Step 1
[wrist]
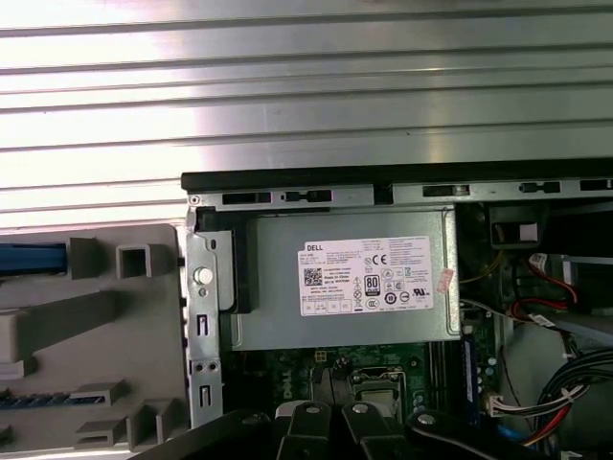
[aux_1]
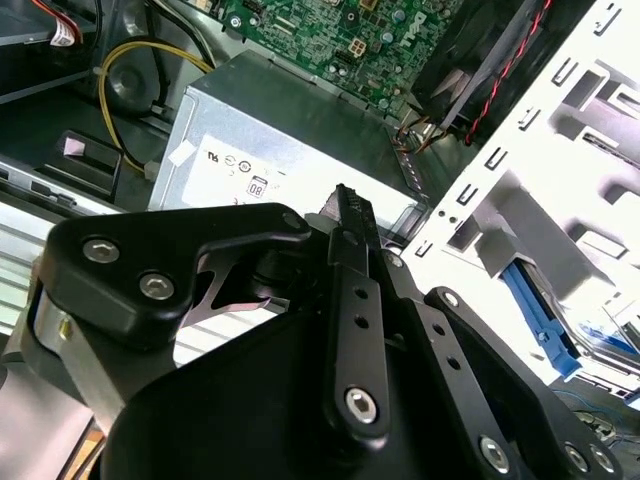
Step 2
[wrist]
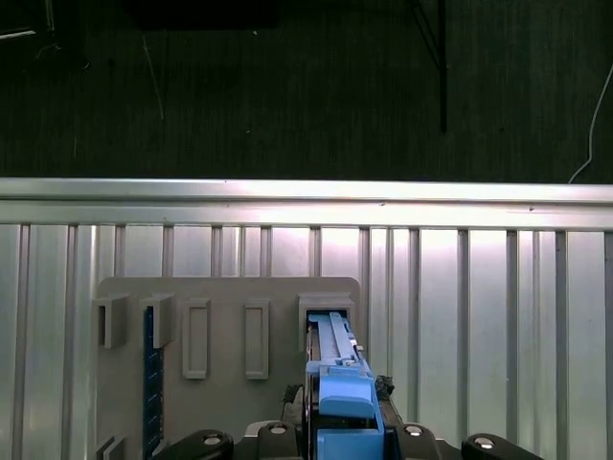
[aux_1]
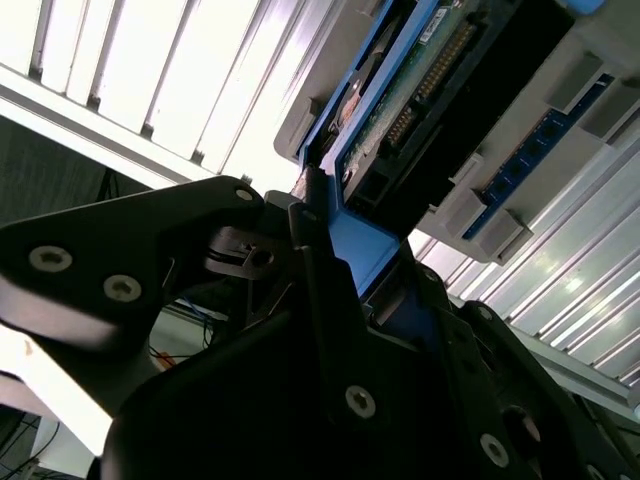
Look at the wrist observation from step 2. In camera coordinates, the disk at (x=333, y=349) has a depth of 18 cm.
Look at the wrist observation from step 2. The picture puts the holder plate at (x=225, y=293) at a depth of 29 cm.
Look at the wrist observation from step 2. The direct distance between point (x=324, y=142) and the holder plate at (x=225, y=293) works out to 86 cm.
